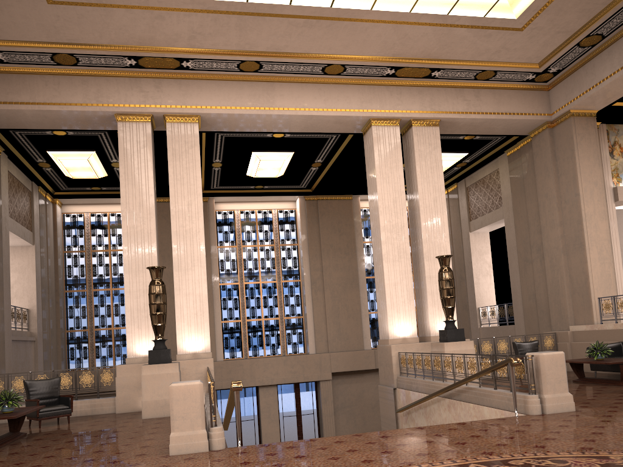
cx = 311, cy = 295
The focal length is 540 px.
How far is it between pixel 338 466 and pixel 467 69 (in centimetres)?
1068

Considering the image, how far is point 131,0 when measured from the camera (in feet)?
30.7

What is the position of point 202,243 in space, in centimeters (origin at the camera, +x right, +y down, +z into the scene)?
(-239, -113, 1172)

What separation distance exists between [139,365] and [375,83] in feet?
27.5

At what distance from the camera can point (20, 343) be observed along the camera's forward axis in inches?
553

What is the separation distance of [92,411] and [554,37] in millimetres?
12500

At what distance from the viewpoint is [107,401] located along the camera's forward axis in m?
10.9

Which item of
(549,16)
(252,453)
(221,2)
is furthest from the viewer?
(549,16)

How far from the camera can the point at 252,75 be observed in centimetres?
1208

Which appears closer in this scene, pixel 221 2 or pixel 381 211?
pixel 221 2

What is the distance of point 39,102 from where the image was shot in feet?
36.5

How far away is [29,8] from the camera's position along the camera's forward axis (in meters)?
9.38

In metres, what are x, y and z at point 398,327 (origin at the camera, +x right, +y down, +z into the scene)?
(2.03, 0.76, 12.47)

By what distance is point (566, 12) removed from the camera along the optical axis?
10.6 meters

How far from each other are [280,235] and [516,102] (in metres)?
9.19

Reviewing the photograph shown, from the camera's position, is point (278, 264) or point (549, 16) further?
point (278, 264)

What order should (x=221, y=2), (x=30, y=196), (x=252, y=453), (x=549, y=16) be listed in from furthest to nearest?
(x=30, y=196), (x=549, y=16), (x=221, y=2), (x=252, y=453)

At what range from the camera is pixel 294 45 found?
11.1 m

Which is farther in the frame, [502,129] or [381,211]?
[502,129]

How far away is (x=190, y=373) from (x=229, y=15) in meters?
7.00

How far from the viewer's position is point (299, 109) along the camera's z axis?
40.3ft

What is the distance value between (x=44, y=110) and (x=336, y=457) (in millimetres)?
9850

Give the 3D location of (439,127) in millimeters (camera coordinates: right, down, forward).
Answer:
(3268, -4264, 13678)
